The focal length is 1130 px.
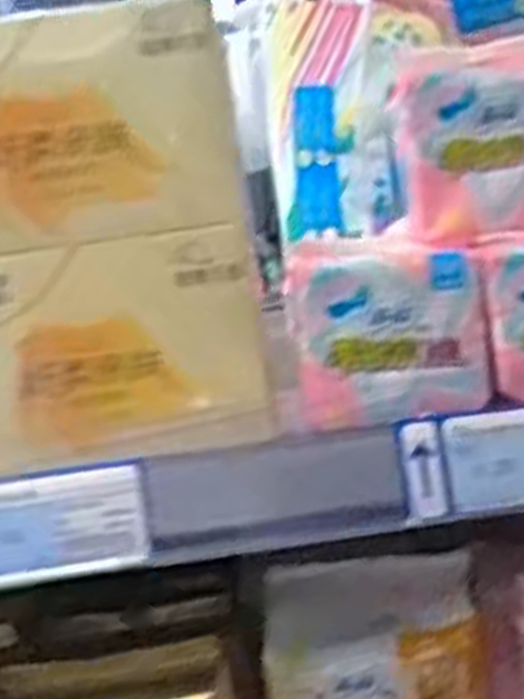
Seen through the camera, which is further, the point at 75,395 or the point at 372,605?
the point at 372,605

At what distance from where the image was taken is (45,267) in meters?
0.429

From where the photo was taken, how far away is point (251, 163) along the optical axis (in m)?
1.009

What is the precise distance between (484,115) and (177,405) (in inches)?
6.47

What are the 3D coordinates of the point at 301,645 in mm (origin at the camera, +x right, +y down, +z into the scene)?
(17, 127, 472)

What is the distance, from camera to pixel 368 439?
1.402 ft

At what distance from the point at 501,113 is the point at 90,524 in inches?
8.78

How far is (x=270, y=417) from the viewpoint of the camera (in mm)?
430

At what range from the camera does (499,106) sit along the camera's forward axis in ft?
1.459

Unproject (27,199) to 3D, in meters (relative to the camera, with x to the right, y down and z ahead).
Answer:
(-0.085, -0.054, 0.427)

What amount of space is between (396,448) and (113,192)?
0.462 ft

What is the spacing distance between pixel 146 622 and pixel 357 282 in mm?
208

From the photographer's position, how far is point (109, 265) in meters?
0.427

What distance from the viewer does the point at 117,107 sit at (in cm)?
42.4

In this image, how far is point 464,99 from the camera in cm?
44.6

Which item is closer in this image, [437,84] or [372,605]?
[437,84]

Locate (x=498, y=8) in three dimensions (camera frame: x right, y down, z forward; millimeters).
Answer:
(171, -243, 827)

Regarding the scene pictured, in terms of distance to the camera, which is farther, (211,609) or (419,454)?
(211,609)

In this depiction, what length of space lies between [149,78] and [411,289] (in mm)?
121

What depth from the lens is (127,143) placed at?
0.426 metres
